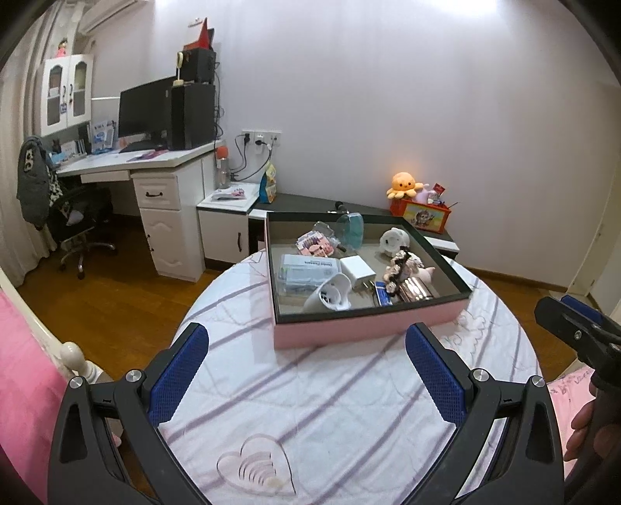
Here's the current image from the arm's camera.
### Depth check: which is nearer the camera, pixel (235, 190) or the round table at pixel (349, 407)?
Closer: the round table at pixel (349, 407)

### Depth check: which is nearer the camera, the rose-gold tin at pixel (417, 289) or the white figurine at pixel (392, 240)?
Closer: the rose-gold tin

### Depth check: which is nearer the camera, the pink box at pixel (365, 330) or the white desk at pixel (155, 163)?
Closer: the pink box

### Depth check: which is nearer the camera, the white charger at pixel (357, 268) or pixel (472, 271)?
Closer: the white charger at pixel (357, 268)

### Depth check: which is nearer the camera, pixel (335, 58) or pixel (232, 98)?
Closer: pixel (335, 58)

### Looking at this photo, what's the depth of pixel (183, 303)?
I'd estimate 118.2cm.

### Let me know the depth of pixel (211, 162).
Roughly 124.2cm from the viewpoint.

